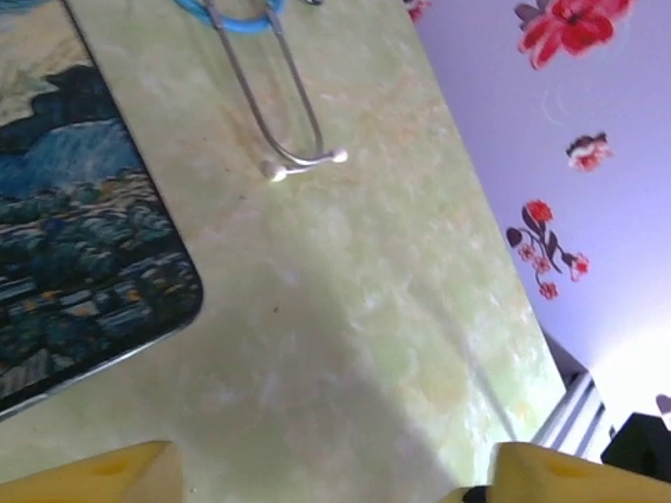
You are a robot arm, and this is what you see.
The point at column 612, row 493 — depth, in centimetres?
7.1
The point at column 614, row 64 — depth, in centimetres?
55.7
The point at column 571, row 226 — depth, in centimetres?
61.5
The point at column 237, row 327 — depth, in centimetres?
30.1
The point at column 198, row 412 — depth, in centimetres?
26.7
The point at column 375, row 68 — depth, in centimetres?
51.0
